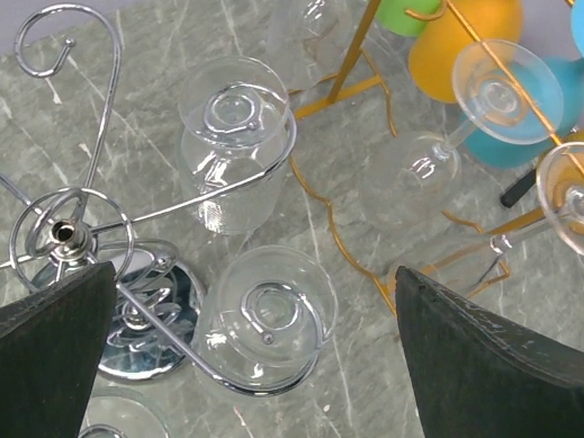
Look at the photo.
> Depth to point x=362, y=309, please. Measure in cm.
57.7 cm
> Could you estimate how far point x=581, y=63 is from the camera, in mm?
366 mm
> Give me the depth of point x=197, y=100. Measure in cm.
24.6 cm
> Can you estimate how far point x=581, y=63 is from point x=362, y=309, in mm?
333 mm
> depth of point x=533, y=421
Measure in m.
0.072 m
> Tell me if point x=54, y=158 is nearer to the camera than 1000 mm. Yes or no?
yes
